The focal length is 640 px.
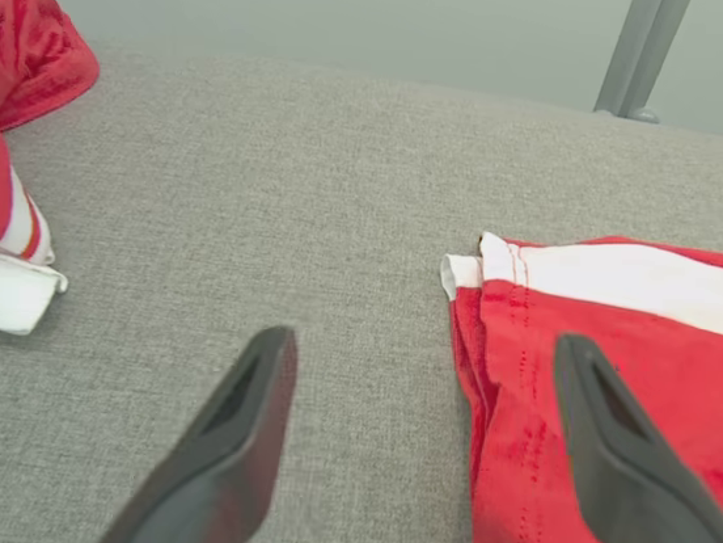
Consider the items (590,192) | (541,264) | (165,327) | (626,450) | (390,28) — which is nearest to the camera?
(626,450)

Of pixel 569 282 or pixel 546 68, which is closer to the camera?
pixel 569 282

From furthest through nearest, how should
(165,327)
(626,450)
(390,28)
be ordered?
(390,28)
(165,327)
(626,450)

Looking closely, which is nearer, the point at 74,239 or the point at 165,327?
the point at 165,327

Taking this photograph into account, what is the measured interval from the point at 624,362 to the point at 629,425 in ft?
0.443

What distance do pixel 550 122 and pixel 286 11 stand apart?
1.260ft

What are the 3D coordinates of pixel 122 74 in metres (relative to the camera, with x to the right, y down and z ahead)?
(-0.128, -0.106, 0.360)

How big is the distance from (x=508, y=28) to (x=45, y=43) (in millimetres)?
474

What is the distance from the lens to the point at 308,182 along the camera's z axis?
0.285m

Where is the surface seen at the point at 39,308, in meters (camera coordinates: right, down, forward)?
(-0.096, 0.011, 0.197)

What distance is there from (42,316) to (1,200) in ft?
0.141

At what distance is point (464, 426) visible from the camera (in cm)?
19.3

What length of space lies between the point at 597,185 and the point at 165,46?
0.890ft

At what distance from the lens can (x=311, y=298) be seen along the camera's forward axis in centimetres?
22.8

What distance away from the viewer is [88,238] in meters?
0.243

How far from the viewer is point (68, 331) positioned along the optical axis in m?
0.207

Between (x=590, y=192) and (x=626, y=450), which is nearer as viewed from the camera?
(x=626, y=450)

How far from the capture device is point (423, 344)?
0.216 m

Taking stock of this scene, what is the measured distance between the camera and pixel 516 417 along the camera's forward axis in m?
0.166

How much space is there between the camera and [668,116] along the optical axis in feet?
2.355

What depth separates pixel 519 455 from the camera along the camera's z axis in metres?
0.159

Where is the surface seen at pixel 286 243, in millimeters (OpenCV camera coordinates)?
(-29, -11, 251)

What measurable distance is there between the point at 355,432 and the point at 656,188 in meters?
0.222
